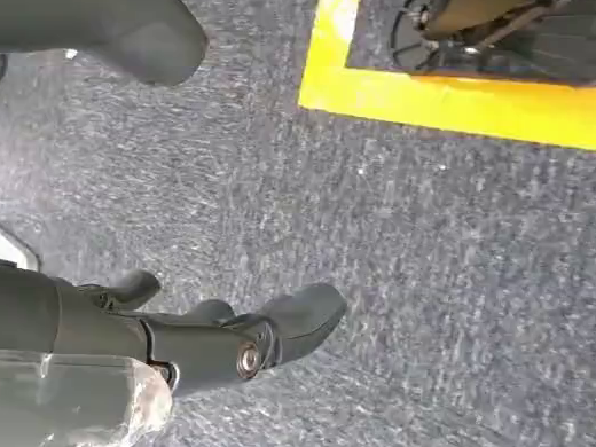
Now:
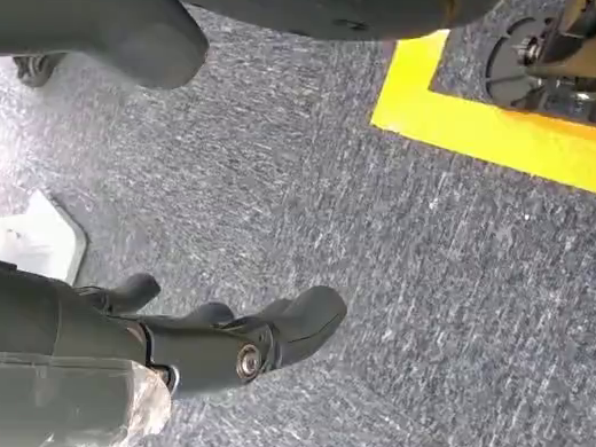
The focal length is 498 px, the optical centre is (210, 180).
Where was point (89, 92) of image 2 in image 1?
[27, 115]
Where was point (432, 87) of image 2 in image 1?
[348, 65]
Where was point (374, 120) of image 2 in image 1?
[300, 102]
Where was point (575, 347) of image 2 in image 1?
[497, 275]
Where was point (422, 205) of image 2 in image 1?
[352, 172]
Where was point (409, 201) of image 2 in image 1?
[341, 170]
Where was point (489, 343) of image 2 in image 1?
[426, 287]
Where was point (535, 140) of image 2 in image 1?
[440, 98]
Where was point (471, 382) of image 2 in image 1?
[416, 326]
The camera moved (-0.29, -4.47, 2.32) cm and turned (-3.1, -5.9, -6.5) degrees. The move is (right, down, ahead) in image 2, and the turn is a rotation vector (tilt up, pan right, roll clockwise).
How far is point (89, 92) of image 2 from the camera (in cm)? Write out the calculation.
In image 1: (27, 115)
Lens distortion: small
Without the rotation = (27, 115) rotated by (3.1, 5.9, 6.5) degrees = (91, 73)
Shift in y = 73 - 92 = -19 px
Pixels from centre = 73 - 180 = -107 px
Depth = (focal length * move down - pixels from centre * move ahead) / shift = (498 * (-4.47) - (-107) * 2.32) / (-19) = (-2226.06 - (-248.24)) / (-19) = -1977.82 / (-19) = 104.1 cm
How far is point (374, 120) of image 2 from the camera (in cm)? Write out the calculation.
In image 1: (300, 102)
Lens distortion: small
Without the rotation = (300, 102) rotated by (3.1, 5.9, 6.5) degrees = (365, 86)
Shift in y = 86 - 120 = -34 px
Pixels from centre = 86 - 180 = -94 px
Depth = (focal length * move down - pixels from centre * move ahead) / shift = (498 * (-4.47) - (-94) * 2.32) / (-34) = (-2226.06 - (-218.08)) / (-34) = -2007.98 / (-34) = 59.1 cm
